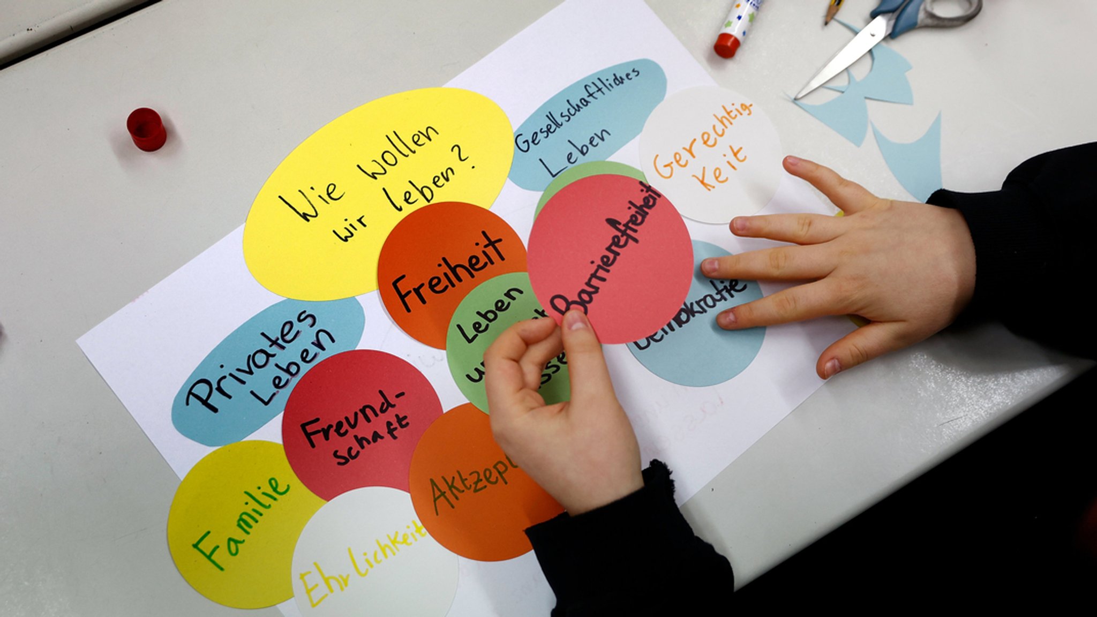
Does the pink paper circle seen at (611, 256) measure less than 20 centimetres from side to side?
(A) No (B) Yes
B

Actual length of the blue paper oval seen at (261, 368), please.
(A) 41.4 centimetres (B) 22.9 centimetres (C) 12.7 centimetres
C

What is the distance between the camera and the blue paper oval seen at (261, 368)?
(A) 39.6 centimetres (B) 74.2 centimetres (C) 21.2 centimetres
A

